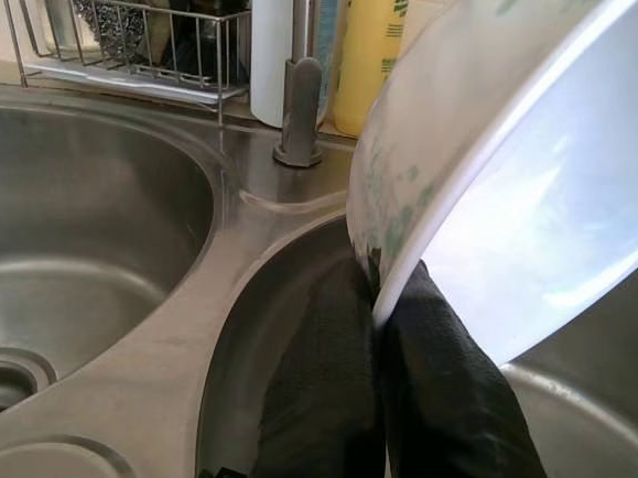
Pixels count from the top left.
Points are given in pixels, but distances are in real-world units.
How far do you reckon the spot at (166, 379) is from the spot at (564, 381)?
The estimated distance from the spot at (564, 381) to the spot at (166, 379) is 13.1 inches.

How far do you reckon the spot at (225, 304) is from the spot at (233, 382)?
The estimated distance from the spot at (233, 382) to the spot at (225, 304) is 1.4 inches.

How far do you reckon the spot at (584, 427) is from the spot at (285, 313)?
The estimated distance from the spot at (285, 313) to the spot at (584, 427) is 11.0 inches.

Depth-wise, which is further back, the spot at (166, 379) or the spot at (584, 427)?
Of the spot at (166, 379) and the spot at (584, 427), the more remote from the camera is the spot at (584, 427).

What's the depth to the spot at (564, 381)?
The distance from the camera to the spot at (564, 381) is 14.2 inches.

